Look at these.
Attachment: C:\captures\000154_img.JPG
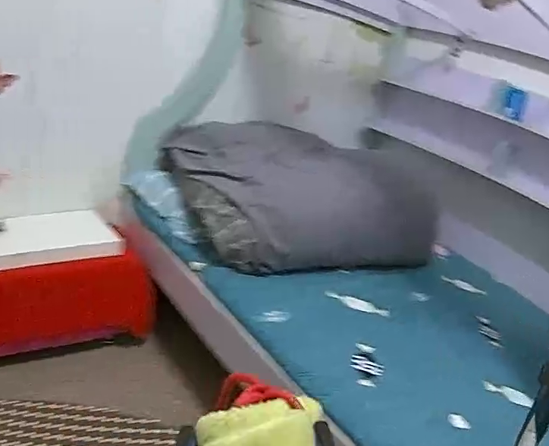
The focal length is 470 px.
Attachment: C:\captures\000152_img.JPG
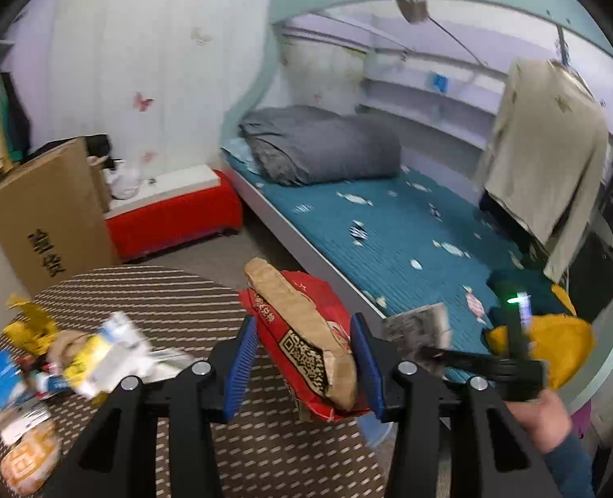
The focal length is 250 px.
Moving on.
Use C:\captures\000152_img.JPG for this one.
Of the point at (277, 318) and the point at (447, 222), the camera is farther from the point at (447, 222).
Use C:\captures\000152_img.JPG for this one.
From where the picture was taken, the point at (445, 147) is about 1.40 m away.
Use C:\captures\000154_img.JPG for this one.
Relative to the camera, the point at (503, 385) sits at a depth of 1.03 m.
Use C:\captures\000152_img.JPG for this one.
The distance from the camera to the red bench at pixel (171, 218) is 1.20 m.
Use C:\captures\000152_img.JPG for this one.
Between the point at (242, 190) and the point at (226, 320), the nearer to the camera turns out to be the point at (226, 320).
